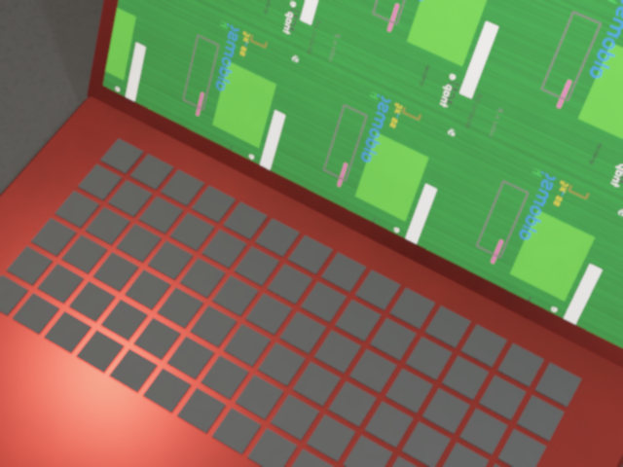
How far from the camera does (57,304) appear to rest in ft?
1.772

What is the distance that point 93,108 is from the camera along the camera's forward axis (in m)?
0.600

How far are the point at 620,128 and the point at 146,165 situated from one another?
23.9 centimetres

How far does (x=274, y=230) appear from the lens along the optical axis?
0.560 meters

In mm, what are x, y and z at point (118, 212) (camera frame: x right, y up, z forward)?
(-97, 11, 567)

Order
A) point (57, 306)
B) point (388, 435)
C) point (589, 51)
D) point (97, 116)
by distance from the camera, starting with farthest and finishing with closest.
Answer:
point (97, 116) > point (57, 306) > point (388, 435) > point (589, 51)

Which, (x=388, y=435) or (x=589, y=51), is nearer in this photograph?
(x=589, y=51)

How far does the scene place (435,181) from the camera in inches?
20.83

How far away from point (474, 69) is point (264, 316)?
0.495ft

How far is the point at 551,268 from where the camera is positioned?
0.519 m

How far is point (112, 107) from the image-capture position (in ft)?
1.971

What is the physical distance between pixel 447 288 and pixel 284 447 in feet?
0.366

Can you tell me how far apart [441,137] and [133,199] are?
0.160 metres

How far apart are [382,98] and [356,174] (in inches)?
1.65

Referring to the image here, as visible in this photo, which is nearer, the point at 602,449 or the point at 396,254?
the point at 602,449

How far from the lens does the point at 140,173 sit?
57.8 cm

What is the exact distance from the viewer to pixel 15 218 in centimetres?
56.5

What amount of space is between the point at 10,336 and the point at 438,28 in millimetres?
244

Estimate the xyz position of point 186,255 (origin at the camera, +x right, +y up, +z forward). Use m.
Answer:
(-0.061, -0.011, 0.552)

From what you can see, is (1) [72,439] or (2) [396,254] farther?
(2) [396,254]

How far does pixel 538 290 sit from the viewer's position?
0.526 m

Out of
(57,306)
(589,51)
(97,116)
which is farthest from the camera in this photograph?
(97,116)

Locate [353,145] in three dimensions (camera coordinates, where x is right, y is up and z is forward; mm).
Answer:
(20, 42, 542)
